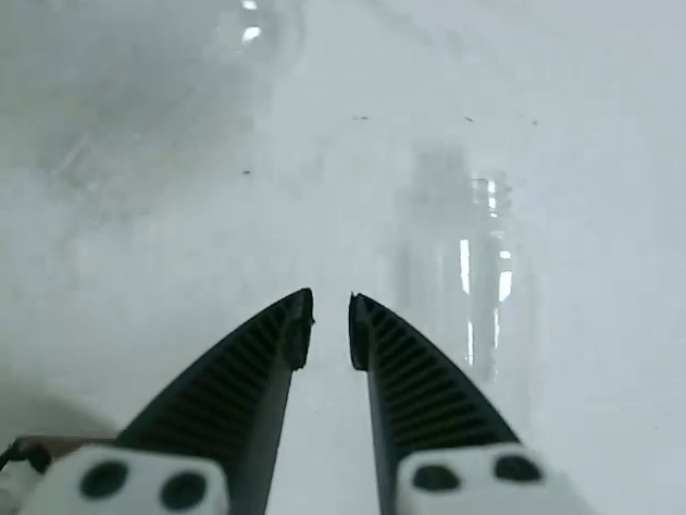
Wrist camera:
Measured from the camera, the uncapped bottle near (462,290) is 218mm away.
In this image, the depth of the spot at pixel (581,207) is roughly 209mm.
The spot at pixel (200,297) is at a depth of 213mm.
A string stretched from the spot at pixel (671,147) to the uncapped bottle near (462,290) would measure 103mm.
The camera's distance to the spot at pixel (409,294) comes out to 219mm.
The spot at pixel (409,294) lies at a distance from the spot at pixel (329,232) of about 46mm.
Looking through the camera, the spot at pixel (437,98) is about 192mm away.
